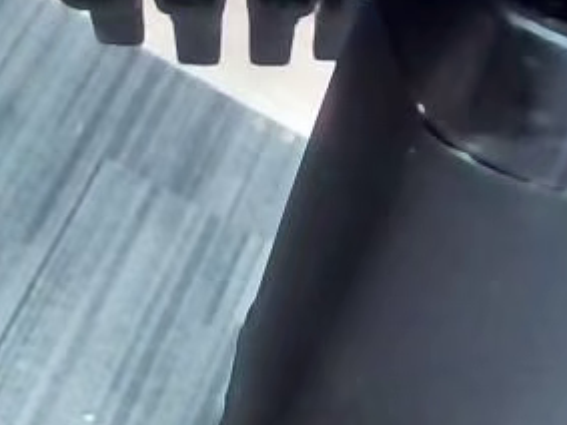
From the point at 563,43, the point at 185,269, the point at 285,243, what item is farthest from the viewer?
the point at 185,269

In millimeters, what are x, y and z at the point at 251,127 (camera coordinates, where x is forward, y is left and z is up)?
(648, 37, 94)

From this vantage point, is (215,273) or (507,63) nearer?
(507,63)

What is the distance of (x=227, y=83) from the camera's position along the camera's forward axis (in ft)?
2.050

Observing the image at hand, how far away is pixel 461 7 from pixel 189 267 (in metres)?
0.584

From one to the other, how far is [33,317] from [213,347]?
0.561 ft

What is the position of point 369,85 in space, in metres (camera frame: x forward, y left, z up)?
(0.047, -0.007, 0.010)

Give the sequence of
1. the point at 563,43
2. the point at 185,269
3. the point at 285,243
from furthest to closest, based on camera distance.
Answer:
the point at 185,269
the point at 285,243
the point at 563,43

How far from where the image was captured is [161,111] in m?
0.617

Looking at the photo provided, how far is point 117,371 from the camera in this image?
58.0 cm

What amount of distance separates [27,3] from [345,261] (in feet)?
2.068

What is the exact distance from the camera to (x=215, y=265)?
24.43 inches

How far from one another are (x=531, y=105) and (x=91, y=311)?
1.904 ft

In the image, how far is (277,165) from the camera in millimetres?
654

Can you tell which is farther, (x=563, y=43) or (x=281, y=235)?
(x=281, y=235)

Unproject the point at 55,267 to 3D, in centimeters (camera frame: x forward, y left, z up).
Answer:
(56.9, 21.4, -5.0)

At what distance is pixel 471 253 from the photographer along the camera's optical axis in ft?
0.148

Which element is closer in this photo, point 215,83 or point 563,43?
point 563,43

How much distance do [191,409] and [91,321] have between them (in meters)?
0.129

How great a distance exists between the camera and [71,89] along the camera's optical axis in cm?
58.8

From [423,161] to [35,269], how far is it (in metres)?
0.575

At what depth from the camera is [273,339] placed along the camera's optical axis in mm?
58

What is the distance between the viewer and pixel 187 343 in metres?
0.603
